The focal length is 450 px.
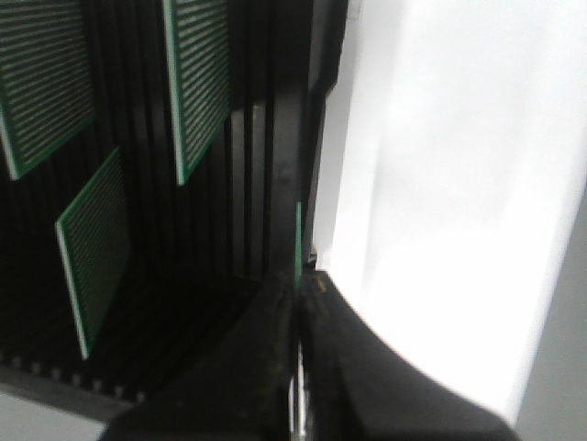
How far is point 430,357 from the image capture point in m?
0.234

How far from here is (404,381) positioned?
7.0 centimetres

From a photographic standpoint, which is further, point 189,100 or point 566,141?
point 566,141

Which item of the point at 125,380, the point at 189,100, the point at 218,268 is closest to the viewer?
the point at 189,100

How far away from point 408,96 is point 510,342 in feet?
0.422

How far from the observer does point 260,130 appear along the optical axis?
0.629ft

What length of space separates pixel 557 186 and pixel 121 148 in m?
0.194

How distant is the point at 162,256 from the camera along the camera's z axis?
23.3cm

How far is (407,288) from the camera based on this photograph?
0.738 ft

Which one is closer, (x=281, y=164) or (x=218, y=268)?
(x=281, y=164)

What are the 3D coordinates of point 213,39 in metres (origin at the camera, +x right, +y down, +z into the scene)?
(-0.028, -0.055, 0.155)

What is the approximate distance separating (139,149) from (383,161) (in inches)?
4.47

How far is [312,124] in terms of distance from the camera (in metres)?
0.188

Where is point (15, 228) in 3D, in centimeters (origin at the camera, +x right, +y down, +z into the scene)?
(-15.1, 1.5, 24.5)

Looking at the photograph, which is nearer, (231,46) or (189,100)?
(189,100)

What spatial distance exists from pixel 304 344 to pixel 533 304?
0.155 meters

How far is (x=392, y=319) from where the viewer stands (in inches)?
9.17

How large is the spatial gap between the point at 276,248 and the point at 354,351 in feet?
0.420

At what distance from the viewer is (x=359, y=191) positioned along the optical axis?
0.215 meters

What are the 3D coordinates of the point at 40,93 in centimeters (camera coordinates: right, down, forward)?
(-8.9, -3.7, 15.9)

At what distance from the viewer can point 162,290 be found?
224 mm

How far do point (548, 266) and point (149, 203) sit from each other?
18.8 cm

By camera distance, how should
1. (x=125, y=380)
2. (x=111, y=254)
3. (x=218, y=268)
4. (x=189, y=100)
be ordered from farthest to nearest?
(x=218, y=268) → (x=111, y=254) → (x=125, y=380) → (x=189, y=100)
